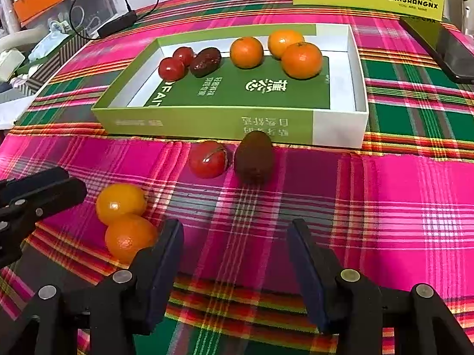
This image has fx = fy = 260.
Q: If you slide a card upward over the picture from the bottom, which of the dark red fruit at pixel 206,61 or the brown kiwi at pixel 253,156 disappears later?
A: the dark red fruit
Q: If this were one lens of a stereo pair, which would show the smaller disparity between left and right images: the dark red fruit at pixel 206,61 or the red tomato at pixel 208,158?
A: the dark red fruit
